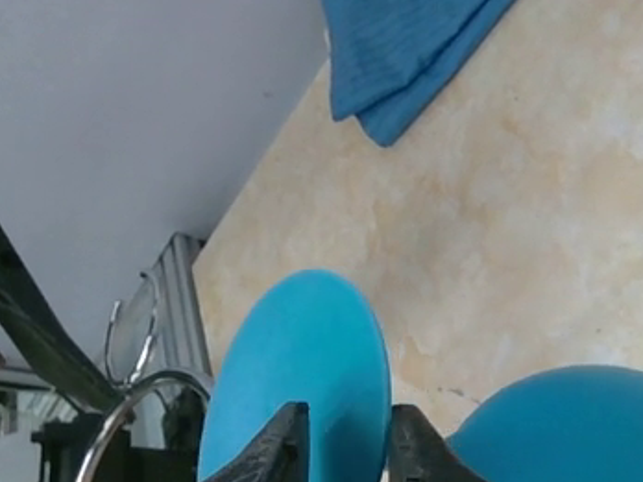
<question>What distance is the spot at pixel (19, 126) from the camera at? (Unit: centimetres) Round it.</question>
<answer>The spot at pixel (19, 126) sits about 74 centimetres away.</answer>
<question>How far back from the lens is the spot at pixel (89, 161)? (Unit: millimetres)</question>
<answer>About 784 millimetres from the camera.</answer>
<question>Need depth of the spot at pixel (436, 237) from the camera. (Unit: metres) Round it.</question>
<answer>It's 0.50 metres away.</answer>
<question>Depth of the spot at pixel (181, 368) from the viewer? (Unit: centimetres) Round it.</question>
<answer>About 75 centimetres from the camera.</answer>
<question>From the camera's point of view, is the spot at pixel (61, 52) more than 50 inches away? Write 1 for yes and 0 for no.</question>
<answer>0</answer>
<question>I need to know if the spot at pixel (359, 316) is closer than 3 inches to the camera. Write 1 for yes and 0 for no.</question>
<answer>0</answer>
